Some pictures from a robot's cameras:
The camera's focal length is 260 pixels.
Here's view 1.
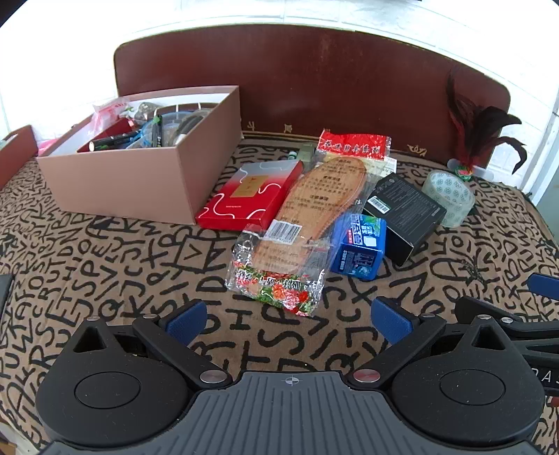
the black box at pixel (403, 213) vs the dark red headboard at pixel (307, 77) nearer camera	The black box
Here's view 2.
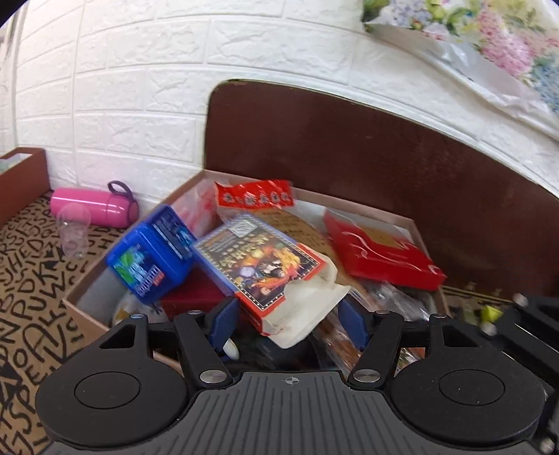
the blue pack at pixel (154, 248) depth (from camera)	6.4 inches
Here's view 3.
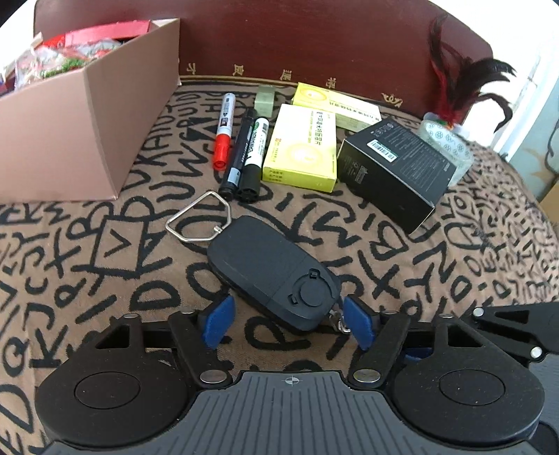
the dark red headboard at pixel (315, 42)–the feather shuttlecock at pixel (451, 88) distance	9.8 inches
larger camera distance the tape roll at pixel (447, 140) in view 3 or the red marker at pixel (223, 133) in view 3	The tape roll
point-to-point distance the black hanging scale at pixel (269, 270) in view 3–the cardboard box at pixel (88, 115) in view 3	6.3 inches
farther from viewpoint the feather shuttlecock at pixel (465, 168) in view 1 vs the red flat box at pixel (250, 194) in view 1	The feather shuttlecock
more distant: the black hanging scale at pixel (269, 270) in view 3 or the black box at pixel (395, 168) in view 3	The black box
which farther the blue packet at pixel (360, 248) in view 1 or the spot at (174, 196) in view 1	The spot at (174, 196) in view 1
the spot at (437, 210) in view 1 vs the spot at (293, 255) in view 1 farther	The spot at (437, 210) in view 1
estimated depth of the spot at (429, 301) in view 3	7.3 inches
